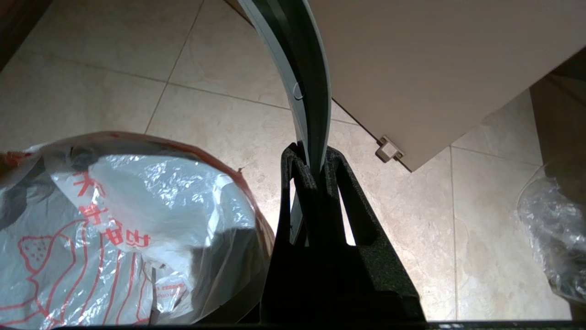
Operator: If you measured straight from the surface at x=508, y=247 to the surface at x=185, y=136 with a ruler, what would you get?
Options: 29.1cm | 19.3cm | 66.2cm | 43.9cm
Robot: 66.2cm
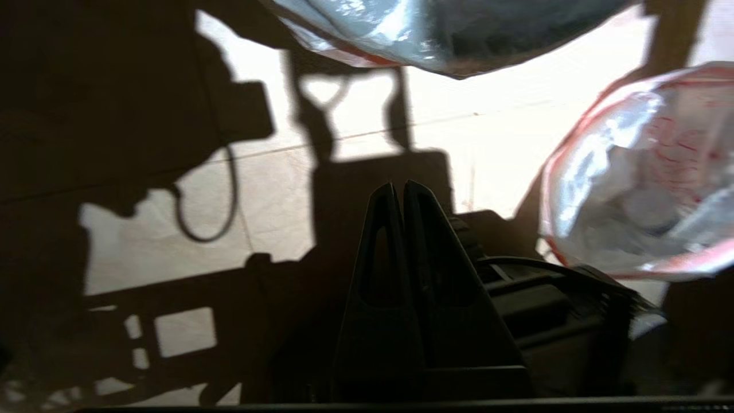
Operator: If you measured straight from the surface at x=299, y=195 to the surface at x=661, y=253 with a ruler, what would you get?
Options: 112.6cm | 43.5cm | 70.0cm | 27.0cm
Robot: 43.5cm
